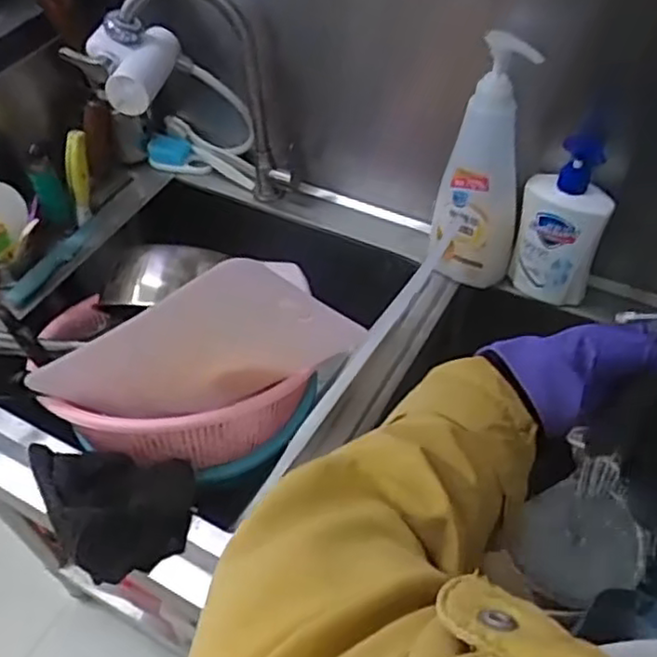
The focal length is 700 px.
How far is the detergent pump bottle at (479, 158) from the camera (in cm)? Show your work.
Endpoints: (507, 31), (463, 284)
Physical span ≈ 27.6 cm
Span in the image = √((507 − 463)² + (284 − 31)²) = 257 px
Depth = focal length × physical span / span in the image = 700 × 27.6 / 257 = 75.2 cm
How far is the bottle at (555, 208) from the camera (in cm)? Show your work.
Endpoints: (592, 132), (536, 300)
Physical span ≈ 19.3 cm
Span in the image = √((592 − 536)² + (300 − 132)²) = 177 px
Depth = focal length × physical span / span in the image = 700 × 19.3 / 177 = 76.3 cm
